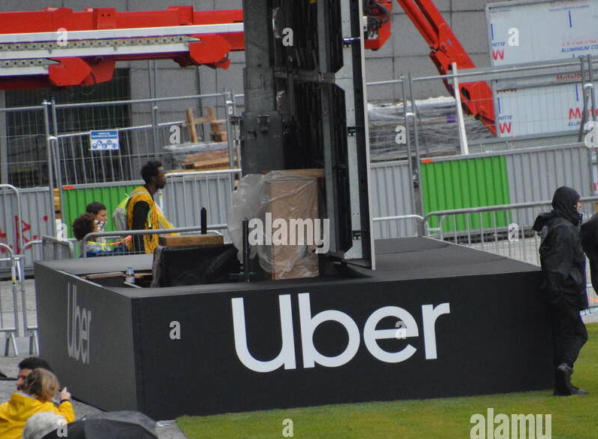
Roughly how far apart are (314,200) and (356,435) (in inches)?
101

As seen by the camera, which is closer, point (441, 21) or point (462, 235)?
point (462, 235)

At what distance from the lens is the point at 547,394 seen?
1195 centimetres

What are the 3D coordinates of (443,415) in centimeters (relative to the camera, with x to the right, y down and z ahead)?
(125, 169, 1128)

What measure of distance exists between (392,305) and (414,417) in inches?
42.5

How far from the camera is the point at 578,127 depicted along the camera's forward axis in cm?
2420

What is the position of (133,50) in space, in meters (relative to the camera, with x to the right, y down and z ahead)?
(-2.85, -2.91, 22.70)

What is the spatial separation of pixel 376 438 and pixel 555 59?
53.9 feet

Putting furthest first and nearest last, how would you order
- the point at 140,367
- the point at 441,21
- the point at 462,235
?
the point at 441,21, the point at 462,235, the point at 140,367

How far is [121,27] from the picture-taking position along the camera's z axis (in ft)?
74.7

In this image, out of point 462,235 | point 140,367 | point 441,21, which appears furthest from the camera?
point 441,21

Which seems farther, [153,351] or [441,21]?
[441,21]

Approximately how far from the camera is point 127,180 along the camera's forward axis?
23019 millimetres

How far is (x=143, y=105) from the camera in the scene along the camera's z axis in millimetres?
26220

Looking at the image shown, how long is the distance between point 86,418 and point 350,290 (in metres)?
5.95

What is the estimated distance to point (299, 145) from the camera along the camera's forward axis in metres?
13.4

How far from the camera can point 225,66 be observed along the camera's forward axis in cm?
2353

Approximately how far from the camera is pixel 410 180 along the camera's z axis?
23.0 metres

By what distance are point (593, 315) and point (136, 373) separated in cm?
743

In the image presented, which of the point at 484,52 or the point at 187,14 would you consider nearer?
the point at 187,14

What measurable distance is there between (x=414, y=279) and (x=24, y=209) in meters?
12.3

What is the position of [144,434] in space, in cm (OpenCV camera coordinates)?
(-70, 98, 591)

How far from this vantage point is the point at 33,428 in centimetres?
621
